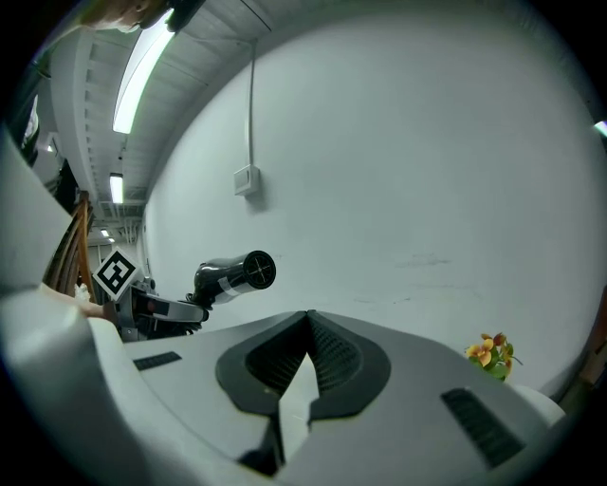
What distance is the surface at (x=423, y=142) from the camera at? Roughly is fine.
Approximately 234 mm.
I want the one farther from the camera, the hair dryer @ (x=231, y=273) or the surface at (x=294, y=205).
The surface at (x=294, y=205).
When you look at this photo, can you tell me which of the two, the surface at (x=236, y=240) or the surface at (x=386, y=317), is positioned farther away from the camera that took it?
The surface at (x=236, y=240).
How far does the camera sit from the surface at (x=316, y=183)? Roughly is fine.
Approximately 360 mm.
